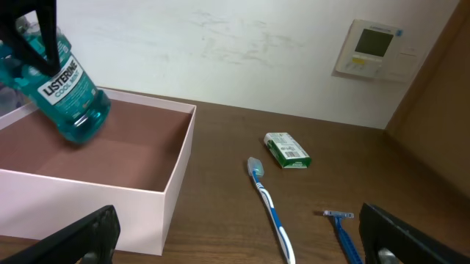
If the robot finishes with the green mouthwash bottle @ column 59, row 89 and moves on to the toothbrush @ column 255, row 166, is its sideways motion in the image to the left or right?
right
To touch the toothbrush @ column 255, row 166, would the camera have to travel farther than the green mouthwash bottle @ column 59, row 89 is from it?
yes
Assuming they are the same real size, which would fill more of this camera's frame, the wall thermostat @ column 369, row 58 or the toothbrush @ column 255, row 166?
the toothbrush
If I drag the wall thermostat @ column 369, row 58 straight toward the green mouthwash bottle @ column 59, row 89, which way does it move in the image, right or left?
left
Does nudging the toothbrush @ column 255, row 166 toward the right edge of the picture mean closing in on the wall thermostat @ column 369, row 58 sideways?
yes
